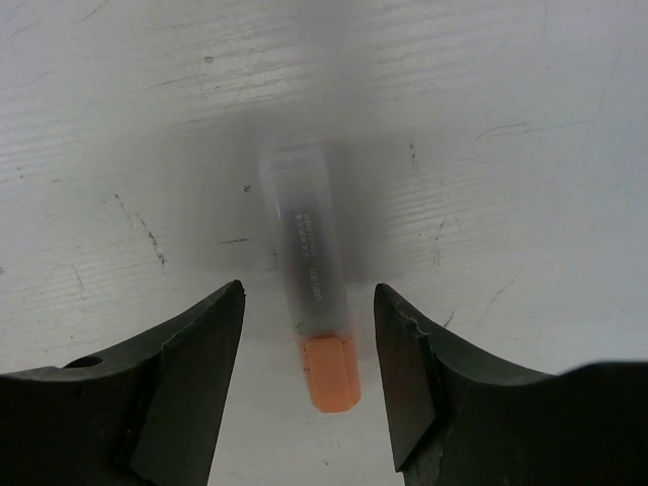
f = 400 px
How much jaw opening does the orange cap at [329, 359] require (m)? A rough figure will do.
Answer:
0.02
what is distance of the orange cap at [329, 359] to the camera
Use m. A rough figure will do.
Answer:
0.17
